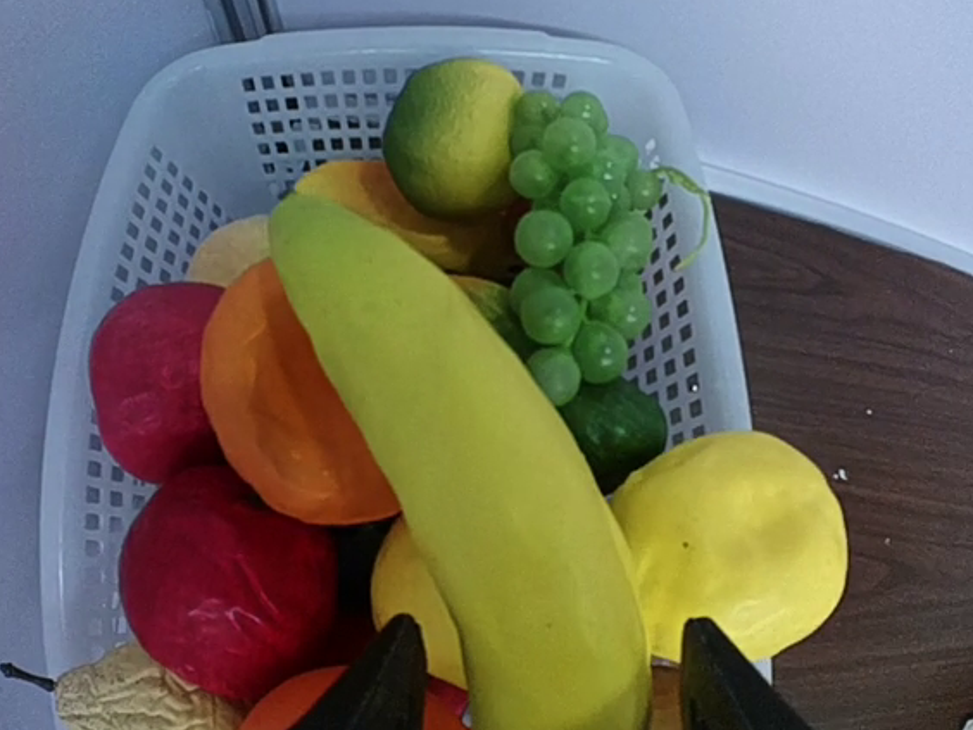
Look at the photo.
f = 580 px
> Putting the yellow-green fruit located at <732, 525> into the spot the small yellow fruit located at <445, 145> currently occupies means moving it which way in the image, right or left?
Left
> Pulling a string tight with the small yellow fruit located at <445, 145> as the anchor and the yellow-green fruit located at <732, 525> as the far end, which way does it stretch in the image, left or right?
Right
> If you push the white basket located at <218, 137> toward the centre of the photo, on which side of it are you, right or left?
Left
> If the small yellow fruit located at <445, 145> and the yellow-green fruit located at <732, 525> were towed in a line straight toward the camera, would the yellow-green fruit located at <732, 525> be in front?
Yes
